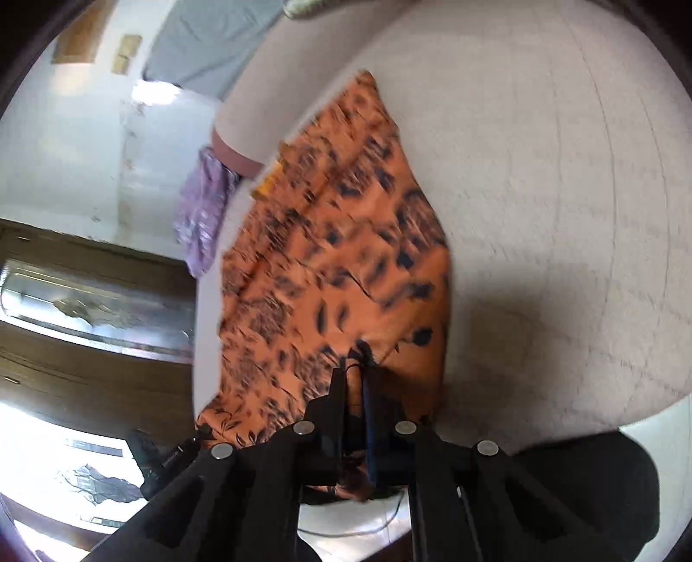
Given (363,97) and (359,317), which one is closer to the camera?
(359,317)

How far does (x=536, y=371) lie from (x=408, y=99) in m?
0.298

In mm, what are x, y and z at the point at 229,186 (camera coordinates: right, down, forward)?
(-407, -392, 778)

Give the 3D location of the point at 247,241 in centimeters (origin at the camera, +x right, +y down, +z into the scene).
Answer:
(-19.6, -11.4, 47.4)

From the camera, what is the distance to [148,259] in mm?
1121

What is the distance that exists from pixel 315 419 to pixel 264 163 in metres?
0.787

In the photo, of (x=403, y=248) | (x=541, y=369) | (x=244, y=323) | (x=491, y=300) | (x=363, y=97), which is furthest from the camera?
(x=244, y=323)

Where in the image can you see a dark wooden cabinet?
(87, 328)

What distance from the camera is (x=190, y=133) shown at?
76.8cm

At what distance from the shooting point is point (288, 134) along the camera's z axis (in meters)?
0.586

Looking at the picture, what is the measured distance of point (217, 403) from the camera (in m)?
0.407

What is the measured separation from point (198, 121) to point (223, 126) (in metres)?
0.316

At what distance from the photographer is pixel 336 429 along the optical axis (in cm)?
7.9

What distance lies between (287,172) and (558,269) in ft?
1.352

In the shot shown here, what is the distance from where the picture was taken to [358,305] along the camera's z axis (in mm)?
208

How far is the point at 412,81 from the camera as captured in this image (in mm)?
234

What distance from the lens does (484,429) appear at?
4.91 inches

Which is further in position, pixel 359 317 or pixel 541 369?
pixel 359 317
